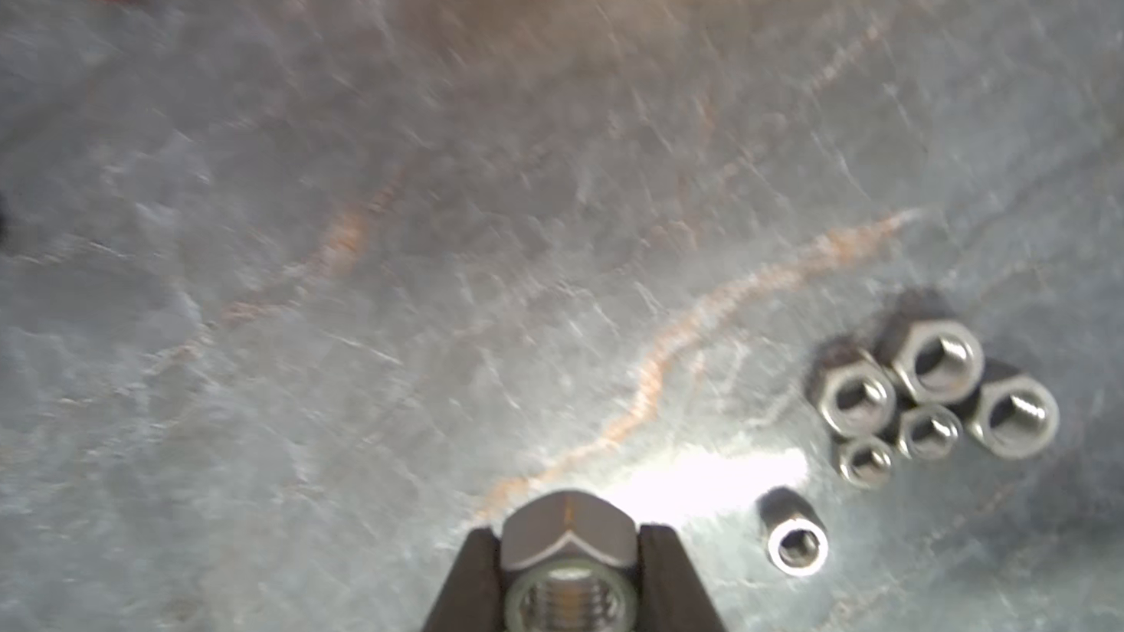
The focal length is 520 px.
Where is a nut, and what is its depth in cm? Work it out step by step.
Location: (570, 541)
Opposite edges: (503, 574), (633, 574)
Span in the image = 633 - 503 = 130 px
True span ≈ 2.1 cm
Depth = focal length × true span / span in the image = 520 × 2.1 / 130 = 8.4 cm
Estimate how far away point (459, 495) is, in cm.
18.4
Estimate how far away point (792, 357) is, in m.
0.171
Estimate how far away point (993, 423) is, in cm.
16.3
